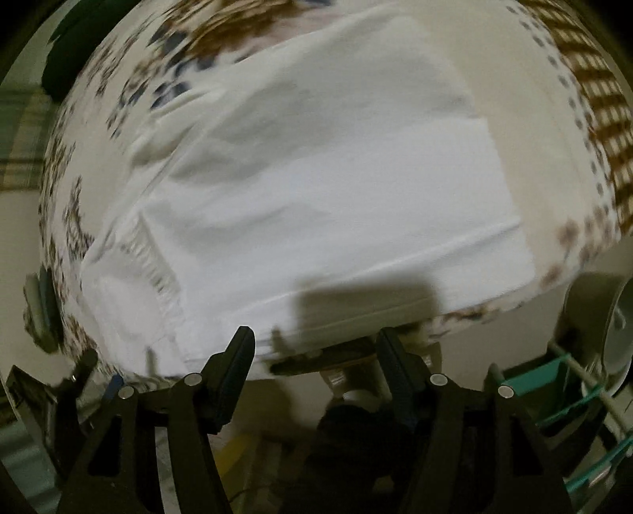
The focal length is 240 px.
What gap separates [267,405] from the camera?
553 mm

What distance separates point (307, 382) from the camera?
0.50m

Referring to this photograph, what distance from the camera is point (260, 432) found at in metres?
0.59

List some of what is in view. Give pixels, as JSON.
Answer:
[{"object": "floral-covered table", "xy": [526, 79]}]

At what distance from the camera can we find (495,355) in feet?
1.19

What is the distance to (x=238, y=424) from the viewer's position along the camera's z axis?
0.61m

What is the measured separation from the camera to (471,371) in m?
0.38
